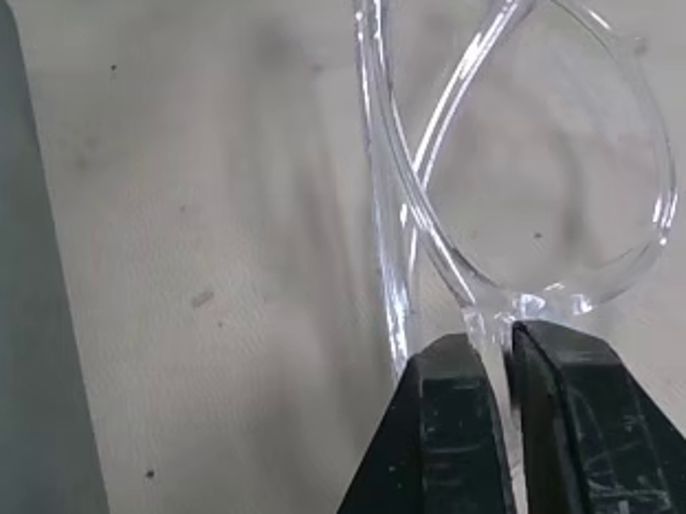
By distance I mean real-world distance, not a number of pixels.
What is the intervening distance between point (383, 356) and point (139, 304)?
4.0 cm

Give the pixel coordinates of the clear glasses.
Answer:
[522, 150]

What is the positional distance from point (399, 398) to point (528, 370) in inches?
0.58

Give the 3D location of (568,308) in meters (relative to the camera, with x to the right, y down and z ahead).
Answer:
(0.036, 0.008, 0.135)

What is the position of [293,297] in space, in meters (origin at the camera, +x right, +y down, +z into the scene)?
(-0.008, 0.007, 0.140)

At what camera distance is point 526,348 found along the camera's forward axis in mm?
89

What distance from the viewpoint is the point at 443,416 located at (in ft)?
0.25

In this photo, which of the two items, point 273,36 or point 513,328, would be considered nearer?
point 513,328

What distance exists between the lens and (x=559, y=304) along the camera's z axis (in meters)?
0.14

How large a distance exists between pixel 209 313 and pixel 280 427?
2.2 cm

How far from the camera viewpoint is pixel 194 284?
0.464 ft

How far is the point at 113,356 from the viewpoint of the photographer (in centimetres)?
13.8

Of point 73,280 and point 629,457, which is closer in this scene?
point 629,457

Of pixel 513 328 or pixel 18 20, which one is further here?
pixel 18 20

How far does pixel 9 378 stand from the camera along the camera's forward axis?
5.08 inches

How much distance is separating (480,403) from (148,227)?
3.25 inches

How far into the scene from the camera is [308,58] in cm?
15.6

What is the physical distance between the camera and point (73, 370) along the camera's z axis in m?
0.14
